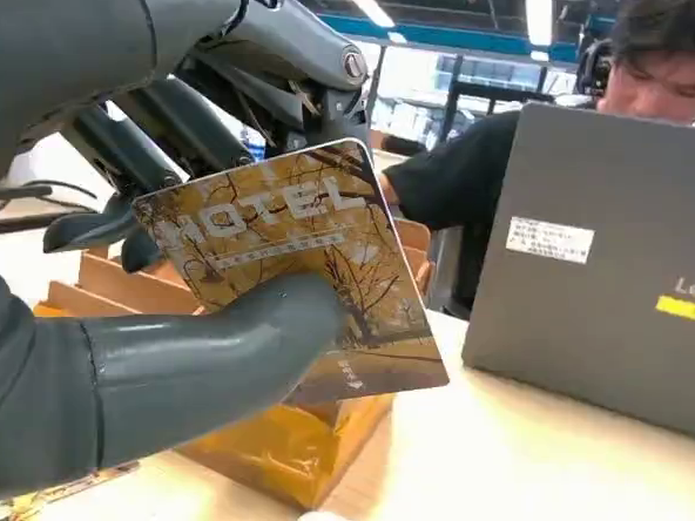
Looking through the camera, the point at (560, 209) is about 40.9 cm away.
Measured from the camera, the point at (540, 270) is 43.2 cm away.
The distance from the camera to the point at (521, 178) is 41.2 cm.
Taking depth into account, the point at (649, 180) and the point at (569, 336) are 14.5 cm apart.
